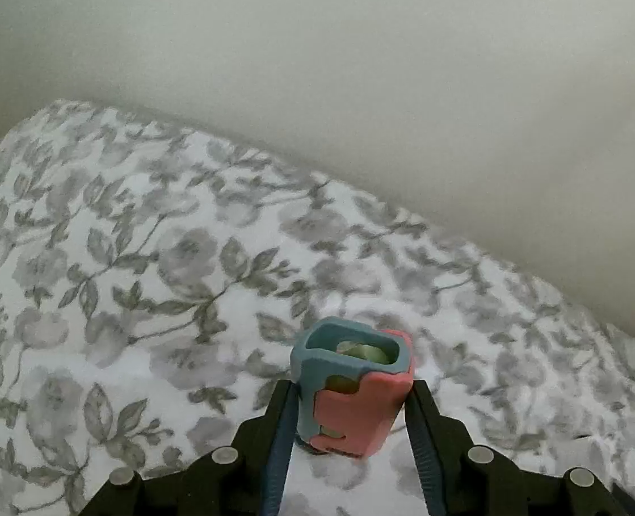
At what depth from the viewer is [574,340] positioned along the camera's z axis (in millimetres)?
351

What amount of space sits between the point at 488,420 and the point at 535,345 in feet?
0.415

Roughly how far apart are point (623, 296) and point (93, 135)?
860 millimetres

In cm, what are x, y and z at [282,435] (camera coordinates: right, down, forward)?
(-1.1, 5.1, 9.1)

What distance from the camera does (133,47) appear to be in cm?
43.2

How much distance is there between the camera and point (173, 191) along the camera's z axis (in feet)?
1.233

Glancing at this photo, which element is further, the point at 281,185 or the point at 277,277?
the point at 281,185

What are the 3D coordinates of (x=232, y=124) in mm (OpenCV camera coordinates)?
(-123, -193, 467)

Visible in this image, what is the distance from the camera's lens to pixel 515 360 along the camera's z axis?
0.315m

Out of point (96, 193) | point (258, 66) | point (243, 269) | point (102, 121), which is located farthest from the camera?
point (102, 121)

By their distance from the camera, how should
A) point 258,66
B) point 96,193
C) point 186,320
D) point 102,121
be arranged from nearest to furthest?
point 186,320 < point 96,193 < point 258,66 < point 102,121

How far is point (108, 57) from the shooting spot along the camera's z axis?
0.452 m

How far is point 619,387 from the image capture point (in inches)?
12.44

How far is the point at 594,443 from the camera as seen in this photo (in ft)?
0.849

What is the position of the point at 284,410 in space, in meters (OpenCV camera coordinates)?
(-0.011, 0.046, 0.098)

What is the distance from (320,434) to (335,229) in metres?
0.281

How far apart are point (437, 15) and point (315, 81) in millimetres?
170

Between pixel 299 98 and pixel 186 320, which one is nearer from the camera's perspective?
pixel 186 320

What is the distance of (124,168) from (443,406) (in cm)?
45.0

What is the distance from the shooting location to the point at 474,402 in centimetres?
27.7

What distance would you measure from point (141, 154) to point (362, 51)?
0.306m

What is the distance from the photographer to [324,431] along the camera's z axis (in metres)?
0.120
